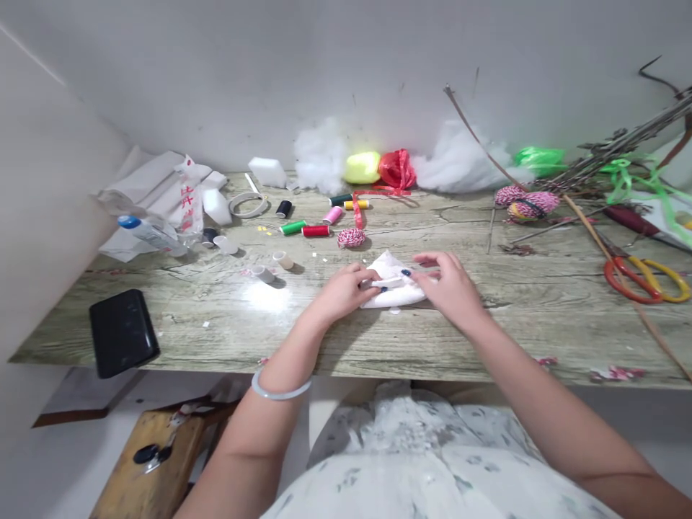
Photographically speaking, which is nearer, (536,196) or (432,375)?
(432,375)

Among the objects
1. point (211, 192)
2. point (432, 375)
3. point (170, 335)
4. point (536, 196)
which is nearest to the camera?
point (432, 375)

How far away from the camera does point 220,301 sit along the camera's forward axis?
1.259 feet

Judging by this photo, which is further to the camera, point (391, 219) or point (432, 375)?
point (391, 219)

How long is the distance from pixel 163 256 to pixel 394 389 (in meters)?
0.58

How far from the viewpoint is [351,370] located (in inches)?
12.42

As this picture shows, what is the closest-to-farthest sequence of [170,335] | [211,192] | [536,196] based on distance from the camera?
1. [170,335]
2. [536,196]
3. [211,192]

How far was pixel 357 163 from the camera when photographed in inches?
19.67

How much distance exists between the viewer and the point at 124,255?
444 millimetres

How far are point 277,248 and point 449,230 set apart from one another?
346 millimetres

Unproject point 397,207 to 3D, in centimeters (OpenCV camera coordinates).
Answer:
(11.3, -15.0, 49.8)

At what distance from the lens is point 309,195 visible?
529mm

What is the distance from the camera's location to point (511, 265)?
1.320ft

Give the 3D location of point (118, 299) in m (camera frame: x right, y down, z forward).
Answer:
(-0.384, 0.089, 0.374)

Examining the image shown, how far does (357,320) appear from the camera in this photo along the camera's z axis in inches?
14.04

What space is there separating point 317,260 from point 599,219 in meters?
0.56

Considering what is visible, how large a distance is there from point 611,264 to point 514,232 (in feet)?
0.51

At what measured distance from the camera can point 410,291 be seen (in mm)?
345

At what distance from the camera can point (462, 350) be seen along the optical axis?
32.4 cm

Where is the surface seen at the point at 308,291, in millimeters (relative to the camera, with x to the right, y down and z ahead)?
(-65, 73, 389)

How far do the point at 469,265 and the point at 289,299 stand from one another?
325 mm

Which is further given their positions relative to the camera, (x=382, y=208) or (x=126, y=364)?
(x=382, y=208)

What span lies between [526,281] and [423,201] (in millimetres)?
282
